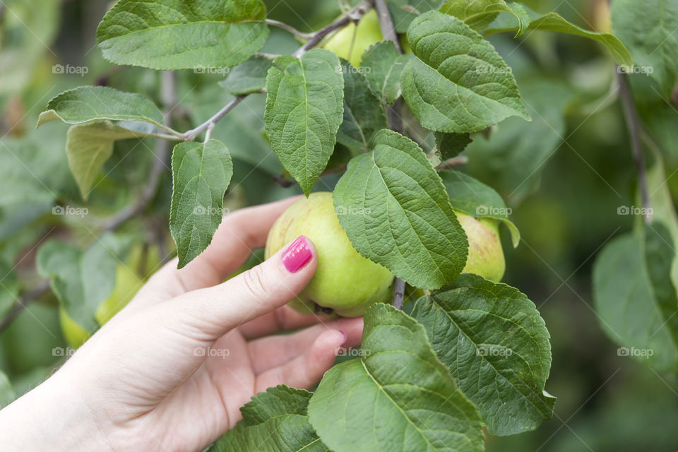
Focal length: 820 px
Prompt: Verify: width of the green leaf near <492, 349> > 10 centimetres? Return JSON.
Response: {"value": false}

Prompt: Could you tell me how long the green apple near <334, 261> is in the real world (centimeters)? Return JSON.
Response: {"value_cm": 5.8}

